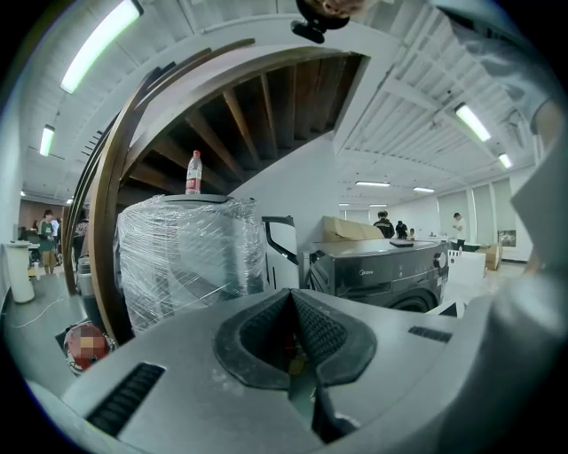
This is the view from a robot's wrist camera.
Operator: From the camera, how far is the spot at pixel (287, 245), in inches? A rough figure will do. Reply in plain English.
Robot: The z-distance from the camera to the spot at pixel (287, 245) is 49 inches.
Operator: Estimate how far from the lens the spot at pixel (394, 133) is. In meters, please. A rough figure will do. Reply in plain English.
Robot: The spot at pixel (394, 133) is at a depth of 1.69 meters.
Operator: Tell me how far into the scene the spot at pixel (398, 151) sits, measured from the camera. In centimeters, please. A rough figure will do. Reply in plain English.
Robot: Seen from the camera, the spot at pixel (398, 151) lies at a depth of 215 centimeters.
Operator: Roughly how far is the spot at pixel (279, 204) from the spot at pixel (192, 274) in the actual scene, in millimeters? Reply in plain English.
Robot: Measured point to point, the spot at pixel (279, 204) and the spot at pixel (192, 274) are 1452 millimeters apart.
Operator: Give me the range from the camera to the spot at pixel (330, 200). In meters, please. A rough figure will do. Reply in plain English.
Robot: The spot at pixel (330, 200) has a depth from the camera of 1.80 meters.
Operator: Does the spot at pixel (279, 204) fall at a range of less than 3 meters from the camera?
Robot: yes
